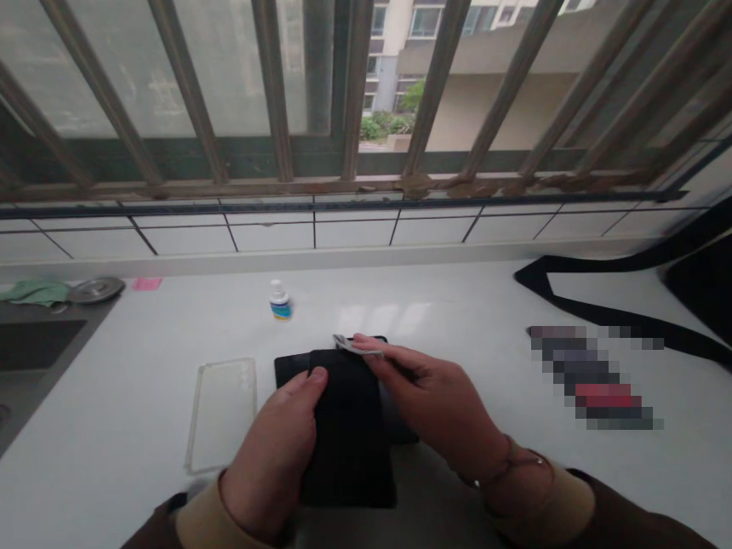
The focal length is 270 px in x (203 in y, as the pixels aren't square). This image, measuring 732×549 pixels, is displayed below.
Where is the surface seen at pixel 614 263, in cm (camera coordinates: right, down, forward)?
(51.9, -2.9, 68.4)

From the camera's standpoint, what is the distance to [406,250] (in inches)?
22.50

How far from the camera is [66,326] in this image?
0.357m

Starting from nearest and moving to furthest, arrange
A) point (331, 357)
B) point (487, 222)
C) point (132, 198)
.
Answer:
1. point (331, 357)
2. point (132, 198)
3. point (487, 222)

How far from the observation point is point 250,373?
1.140ft

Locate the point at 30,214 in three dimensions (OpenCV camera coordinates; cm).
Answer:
(-52.0, -12.5, 34.3)

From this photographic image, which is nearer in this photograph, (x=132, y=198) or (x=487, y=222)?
(x=132, y=198)

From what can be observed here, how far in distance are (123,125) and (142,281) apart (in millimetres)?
330

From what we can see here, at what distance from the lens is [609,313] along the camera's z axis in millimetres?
518

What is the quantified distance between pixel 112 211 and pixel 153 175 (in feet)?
0.341

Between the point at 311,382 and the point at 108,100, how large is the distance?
498 millimetres

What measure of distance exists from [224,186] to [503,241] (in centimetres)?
54.5

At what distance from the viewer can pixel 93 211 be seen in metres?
0.359

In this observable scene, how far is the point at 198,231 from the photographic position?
43.9cm

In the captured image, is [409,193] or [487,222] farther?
[487,222]

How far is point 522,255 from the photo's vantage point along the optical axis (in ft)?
2.078

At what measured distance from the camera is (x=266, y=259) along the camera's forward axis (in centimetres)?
50.3

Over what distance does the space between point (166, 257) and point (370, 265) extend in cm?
39.0

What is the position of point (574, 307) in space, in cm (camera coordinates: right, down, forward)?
(34.5, 7.6, 53.1)

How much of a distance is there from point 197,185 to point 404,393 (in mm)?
457

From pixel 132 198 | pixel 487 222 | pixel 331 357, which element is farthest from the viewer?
pixel 487 222

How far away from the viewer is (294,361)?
1.205 feet
